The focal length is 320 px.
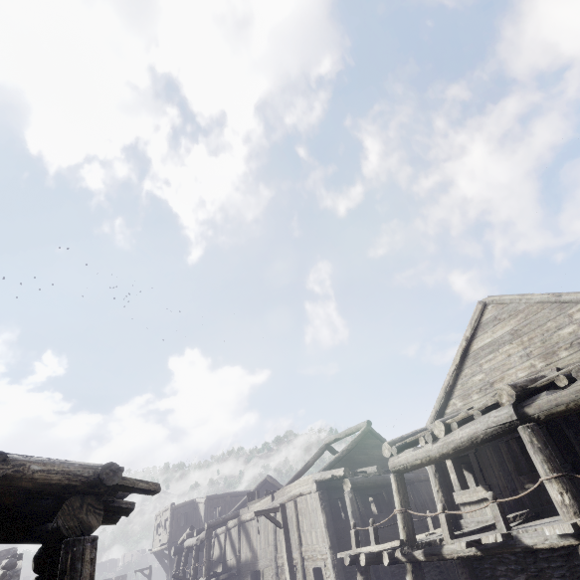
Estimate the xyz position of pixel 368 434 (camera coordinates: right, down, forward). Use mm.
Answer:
(4980, 9132, 19516)

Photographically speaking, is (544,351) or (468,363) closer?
(544,351)

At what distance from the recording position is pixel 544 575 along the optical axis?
7368 mm

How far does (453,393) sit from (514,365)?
2.41m

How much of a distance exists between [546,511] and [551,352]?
4105 millimetres

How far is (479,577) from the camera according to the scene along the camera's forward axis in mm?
8645

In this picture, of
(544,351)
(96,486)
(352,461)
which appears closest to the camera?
(96,486)

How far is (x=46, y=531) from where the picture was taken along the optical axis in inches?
282

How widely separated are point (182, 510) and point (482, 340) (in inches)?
1238

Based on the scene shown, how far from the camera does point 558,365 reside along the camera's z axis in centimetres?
858

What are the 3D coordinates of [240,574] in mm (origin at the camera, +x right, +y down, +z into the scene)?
(-3032, 17705, 19233)

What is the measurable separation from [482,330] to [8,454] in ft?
40.3

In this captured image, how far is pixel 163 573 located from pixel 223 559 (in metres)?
67.1

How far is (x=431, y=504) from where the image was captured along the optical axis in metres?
18.3

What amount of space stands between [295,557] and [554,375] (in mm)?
15375

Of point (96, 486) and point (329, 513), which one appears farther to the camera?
point (329, 513)

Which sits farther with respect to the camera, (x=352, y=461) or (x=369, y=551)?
(x=352, y=461)

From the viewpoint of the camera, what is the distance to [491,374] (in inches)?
399

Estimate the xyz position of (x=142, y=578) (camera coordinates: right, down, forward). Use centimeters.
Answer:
(-2830, 5603, 6060)

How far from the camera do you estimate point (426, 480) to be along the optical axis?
19.5 metres

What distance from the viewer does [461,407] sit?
35.7ft

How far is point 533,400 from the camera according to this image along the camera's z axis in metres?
6.95

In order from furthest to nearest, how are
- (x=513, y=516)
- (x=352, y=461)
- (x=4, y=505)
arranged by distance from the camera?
(x=352, y=461), (x=513, y=516), (x=4, y=505)
